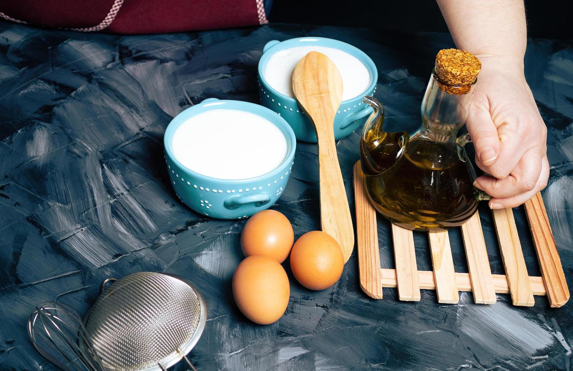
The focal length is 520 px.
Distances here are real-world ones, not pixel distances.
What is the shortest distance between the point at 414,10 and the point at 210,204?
4.30 ft

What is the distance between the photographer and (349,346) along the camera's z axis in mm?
578

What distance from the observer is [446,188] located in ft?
2.16

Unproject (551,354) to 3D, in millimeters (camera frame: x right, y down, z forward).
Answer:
(303, 193, 590)

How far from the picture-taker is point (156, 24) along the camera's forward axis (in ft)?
3.24

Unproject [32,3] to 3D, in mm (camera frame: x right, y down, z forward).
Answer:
(-458, -329, 943)

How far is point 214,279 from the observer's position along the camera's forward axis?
24.9 inches

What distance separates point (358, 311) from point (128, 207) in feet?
1.09

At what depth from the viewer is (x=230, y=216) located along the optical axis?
0.68 metres

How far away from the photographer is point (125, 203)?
708 millimetres

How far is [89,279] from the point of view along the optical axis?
615mm

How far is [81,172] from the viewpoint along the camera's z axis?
2.42ft

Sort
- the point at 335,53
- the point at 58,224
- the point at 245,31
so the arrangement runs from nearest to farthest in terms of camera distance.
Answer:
the point at 58,224 → the point at 335,53 → the point at 245,31

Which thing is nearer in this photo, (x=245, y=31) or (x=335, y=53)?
(x=335, y=53)

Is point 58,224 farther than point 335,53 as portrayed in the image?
No

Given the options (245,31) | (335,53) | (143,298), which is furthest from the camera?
(245,31)

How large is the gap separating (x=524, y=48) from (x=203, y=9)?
0.58m

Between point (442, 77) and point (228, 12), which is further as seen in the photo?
point (228, 12)

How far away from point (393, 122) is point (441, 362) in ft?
1.37

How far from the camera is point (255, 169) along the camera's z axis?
26.0 inches

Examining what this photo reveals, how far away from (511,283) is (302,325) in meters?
0.27

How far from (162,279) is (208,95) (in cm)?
39

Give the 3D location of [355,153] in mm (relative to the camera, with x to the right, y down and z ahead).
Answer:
(109, -50, 816)
